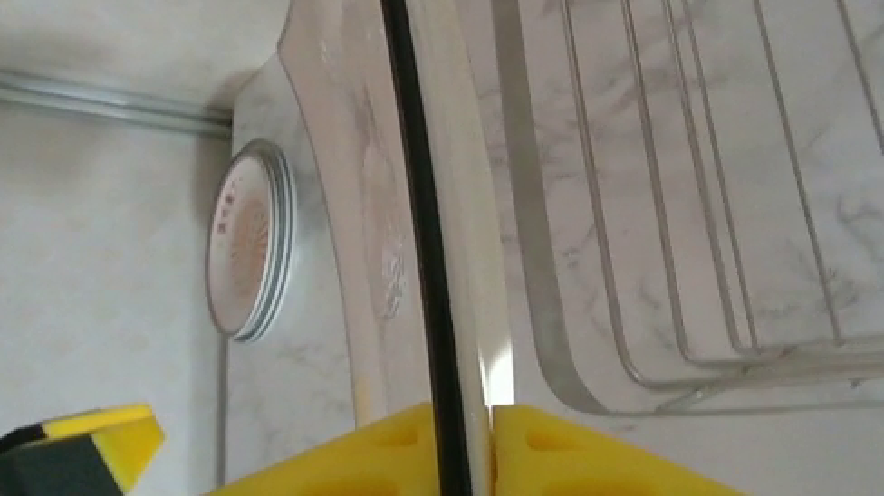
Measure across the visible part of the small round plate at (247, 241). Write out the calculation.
Real span ≈ 19.0 cm
Edges: (237, 341), (264, 140)
Span in the image = √((264 − 237)² + (341 − 140)²) = 203 px
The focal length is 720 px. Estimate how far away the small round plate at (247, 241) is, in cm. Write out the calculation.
Distance = focal length × real span / span in the image = 720 × 19.0 / 203 = 67.4 cm
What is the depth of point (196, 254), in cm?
88.2
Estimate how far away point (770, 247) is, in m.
0.292
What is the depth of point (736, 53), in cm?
31.8
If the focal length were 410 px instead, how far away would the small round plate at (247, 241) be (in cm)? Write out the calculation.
Distance = focal length × real span / span in the image = 410 × 19.0 / 203 = 38.4 cm
